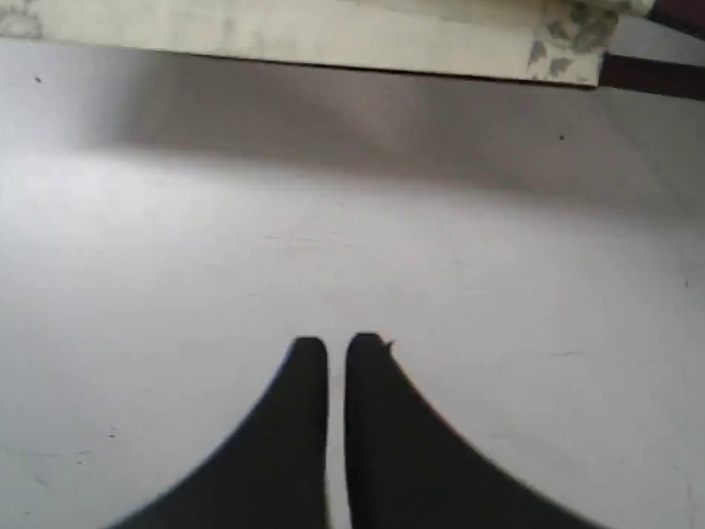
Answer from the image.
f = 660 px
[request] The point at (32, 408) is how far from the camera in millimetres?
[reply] 254 millimetres
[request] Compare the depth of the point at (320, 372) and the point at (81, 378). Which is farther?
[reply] the point at (81, 378)
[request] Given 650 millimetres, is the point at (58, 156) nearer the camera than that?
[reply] yes
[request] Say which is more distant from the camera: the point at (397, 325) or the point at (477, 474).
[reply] the point at (397, 325)
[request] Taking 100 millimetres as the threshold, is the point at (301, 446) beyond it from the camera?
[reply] no
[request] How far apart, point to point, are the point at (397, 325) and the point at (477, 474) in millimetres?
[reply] 205 millimetres
